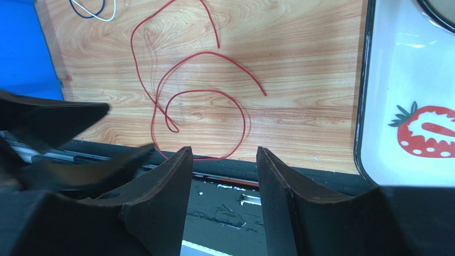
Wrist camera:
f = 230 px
jaw tips to the white strawberry-print tray at pixel (405, 133) forward along the approach axis ... 4.3 cm
the white strawberry-print tray at pixel (405, 133) left or right of hand ... Right
